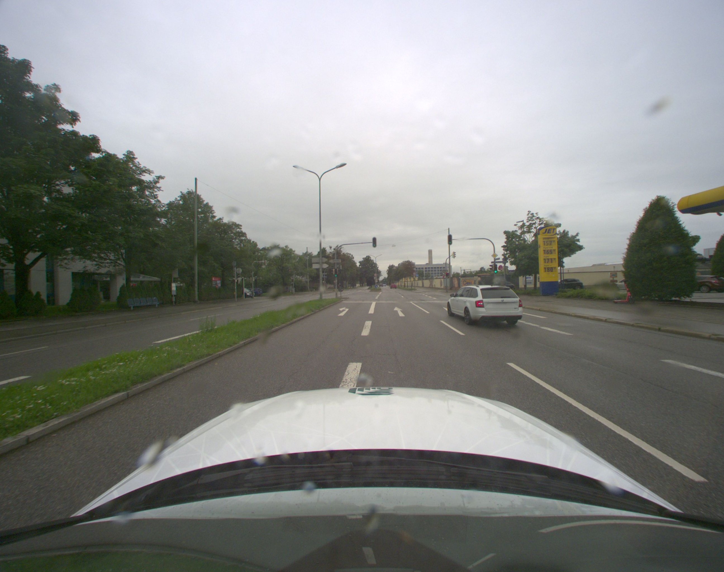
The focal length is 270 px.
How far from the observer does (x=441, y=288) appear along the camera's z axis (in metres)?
58.8

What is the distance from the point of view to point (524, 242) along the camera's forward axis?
2674cm

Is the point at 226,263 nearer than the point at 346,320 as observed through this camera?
No

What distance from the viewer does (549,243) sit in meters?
23.2

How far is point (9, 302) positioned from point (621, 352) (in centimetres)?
2456

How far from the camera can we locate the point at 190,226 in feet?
92.4

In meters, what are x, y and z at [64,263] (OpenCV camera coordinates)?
(-26.00, -1.79, 23.25)

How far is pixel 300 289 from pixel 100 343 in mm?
60338

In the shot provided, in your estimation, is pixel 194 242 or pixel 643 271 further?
pixel 194 242

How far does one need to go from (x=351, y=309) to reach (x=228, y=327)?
8.71 m

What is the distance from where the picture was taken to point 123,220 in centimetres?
1788

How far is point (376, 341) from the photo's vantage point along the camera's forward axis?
7151mm

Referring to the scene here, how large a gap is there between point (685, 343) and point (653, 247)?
1048 cm

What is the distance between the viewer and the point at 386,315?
515 inches

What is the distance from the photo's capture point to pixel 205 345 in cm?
594

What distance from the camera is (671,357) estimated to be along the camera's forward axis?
213 inches

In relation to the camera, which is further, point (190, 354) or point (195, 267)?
point (195, 267)

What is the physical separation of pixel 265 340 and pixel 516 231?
2854cm

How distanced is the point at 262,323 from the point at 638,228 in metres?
19.4

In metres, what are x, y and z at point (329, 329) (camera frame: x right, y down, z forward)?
(-1.29, 1.52, 9.34)

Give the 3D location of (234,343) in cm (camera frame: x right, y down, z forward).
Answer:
(-321, 141, 655)

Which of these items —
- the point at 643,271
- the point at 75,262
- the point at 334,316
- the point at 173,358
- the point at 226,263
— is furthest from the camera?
the point at 226,263

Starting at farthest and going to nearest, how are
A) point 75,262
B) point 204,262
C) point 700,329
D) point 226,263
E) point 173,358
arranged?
point 226,263 → point 204,262 → point 75,262 → point 700,329 → point 173,358
